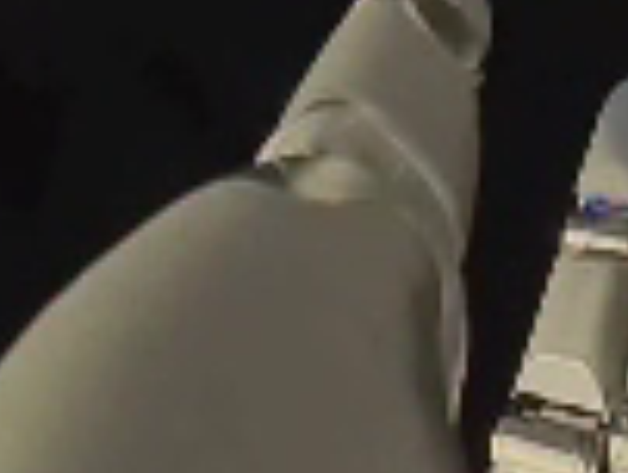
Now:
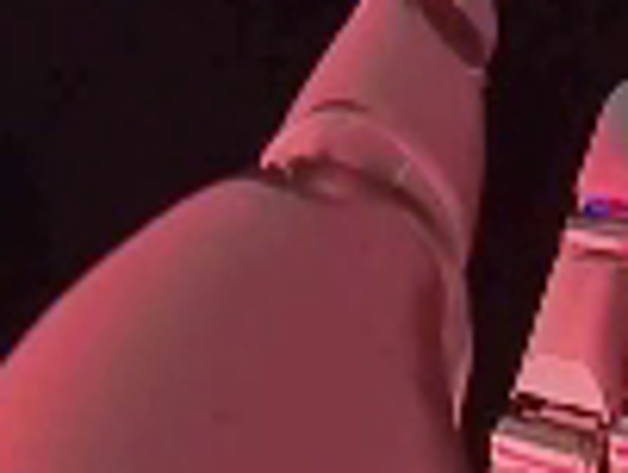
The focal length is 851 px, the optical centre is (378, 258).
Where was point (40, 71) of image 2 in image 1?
[61, 11]
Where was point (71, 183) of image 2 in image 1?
[89, 122]
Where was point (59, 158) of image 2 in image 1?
[78, 97]
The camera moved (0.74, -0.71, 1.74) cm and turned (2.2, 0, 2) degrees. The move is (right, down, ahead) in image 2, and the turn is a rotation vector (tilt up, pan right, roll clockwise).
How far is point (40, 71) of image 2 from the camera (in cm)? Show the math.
Match in image 1: (61, 11)
Lens distortion: too large to triangulate
Estimated depth ≈ 69.2 cm
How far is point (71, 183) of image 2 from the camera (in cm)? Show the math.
Match in image 1: (89, 122)
Lens distortion: too large to triangulate
Estimated depth ≈ 66.6 cm
